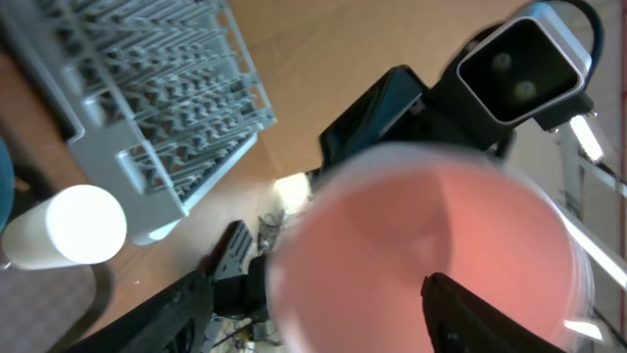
How far laterally do the gripper fingers have to travel to be aligned with the light blue bowl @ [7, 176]? Roughly is fine. -> 277 mm to the left
Would the light blue bowl remain out ahead of the end effector after it moves 300 mm forward? -> No
